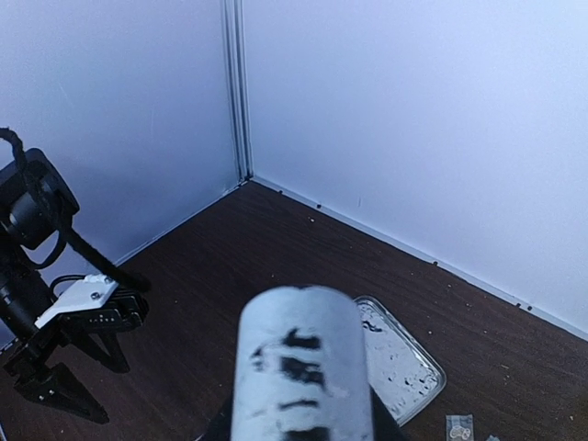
The up/down offset of the white rounded cylinder from the tool axis, in the tool frame, is 2.6 centimeters up.
Measured sideways from the fingers, the position of the white rounded cylinder is 0.1 centimeters left.
